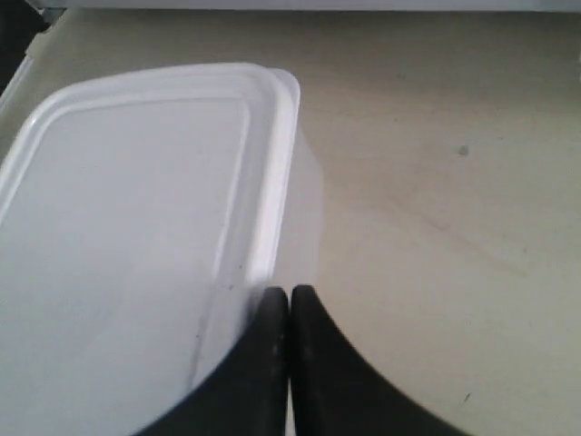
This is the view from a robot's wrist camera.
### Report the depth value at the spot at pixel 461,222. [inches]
6.9

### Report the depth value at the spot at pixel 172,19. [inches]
12.1

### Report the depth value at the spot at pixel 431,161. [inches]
7.6

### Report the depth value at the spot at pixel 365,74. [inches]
9.0

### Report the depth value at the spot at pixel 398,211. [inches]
7.4

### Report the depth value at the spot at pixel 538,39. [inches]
7.8

